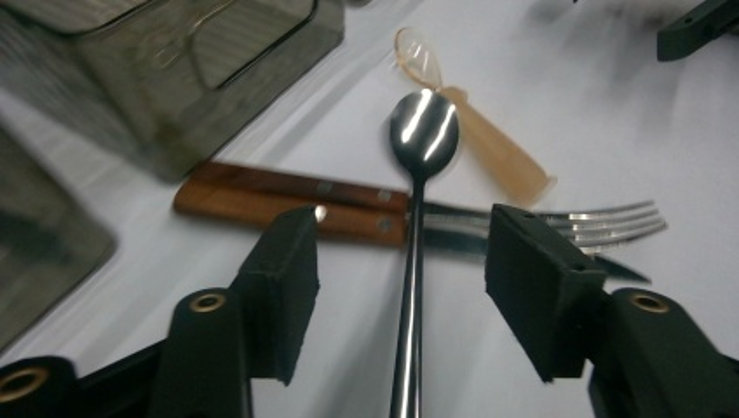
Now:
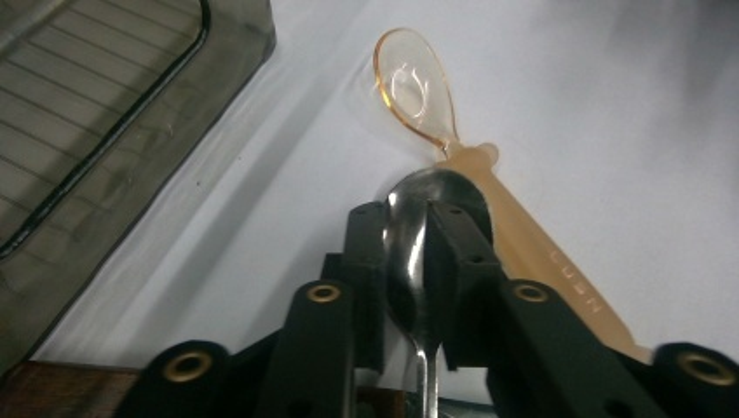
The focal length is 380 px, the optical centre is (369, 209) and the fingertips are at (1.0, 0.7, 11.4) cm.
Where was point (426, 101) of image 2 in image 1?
[425, 64]
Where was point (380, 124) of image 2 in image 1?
[398, 85]
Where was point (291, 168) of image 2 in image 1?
[345, 101]
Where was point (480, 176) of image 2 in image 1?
[458, 103]
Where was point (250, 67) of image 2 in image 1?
[328, 47]
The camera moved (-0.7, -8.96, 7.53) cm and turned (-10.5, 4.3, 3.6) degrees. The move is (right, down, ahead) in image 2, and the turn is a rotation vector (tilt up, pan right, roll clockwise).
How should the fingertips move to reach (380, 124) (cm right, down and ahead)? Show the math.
Match in image 1: (398, 85)
Lens distortion: small
Corrected for the turn = (398, 85) rotated by (10.5, -4.3, -3.6) degrees = (360, 2)
Shift in y = 2 - 124 = -122 px
Pixels from centre = 2 - 209 = -207 px
Depth = (focal length × move down - pixels from centre × move ahead) / shift = (380 × (-8.96) - (-207) × 7.53) / (-122) = (-3404.8 - (-1558.71)) / (-122) = -1846.09 / (-122) = 15.1 cm
Right of the camera = (x - centre x) × depth / focal length = (380 - 369) × 15.1 / 380 = 0.4 cm
Down from the camera = (y - centre y) × depth / focal length = (124 - 209) × 15.1 / 380 = -3.4 cm
From the fingertips = (right, down, depth) - fingertips = (0.4, -3.4, 15.1) - (1.0, 0.7, 11.4) = (-0.6, -4.1, 3.7) cm
Would the fingertips close on that exact spot? no
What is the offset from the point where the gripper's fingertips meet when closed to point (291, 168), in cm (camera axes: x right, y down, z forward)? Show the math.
Match in image 1: (345, 101)
Lens distortion: small
Corrected for the turn = (345, 101) rotated by (10.5, -4.3, -3.6) degrees = (304, 22)
Shift in y = 22 - 168 = -146 px
Pixels from centre = 22 - 209 = -187 px
Depth = (focal length × move down - pixels from centre × move ahead) / shift = (380 × (-8.96) - (-187) × 7.53) / (-146) = (-3404.8 - (-1408.11)) / (-146) = -1996.69 / (-146) = 13.7 cm
Right of the camera = (x - centre x) × depth / focal length = (291 - 369) × 13.7 / 380 = -2.8 cm
Down from the camera = (y - centre y) × depth / focal length = (168 - 209) × 13.7 / 380 = -1.5 cm
From the fingertips = (right, down, depth) - fingertips = (-2.8, -1.5, 13.7) - (1.0, 0.7, 11.4) = (-3.8, -2.2, 2.3) cm
Would the fingertips close on that exact spot? no
